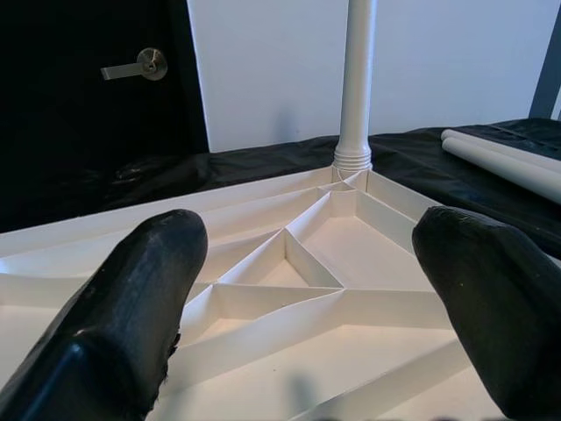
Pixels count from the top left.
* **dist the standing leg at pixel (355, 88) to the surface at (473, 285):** 450 millimeters
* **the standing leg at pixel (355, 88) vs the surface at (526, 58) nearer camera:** the standing leg at pixel (355, 88)
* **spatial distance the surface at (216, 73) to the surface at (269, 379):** 635 millimeters
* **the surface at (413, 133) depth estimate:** 808 millimeters
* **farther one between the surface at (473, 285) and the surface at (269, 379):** the surface at (269, 379)
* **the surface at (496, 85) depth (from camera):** 840 millimeters
